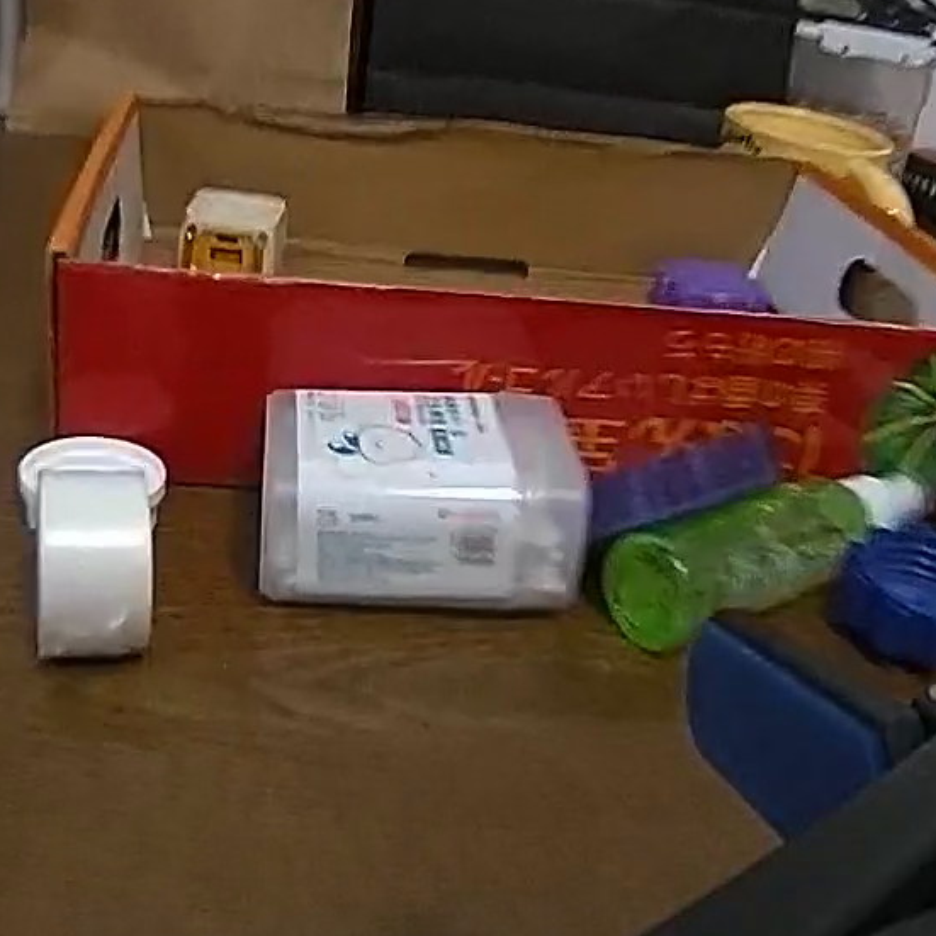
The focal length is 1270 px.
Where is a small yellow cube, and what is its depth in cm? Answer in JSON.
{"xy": [235, 230], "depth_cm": 52.1}
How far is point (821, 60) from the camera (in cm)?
71.7
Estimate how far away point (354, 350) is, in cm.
36.4
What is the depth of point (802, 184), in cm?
57.6
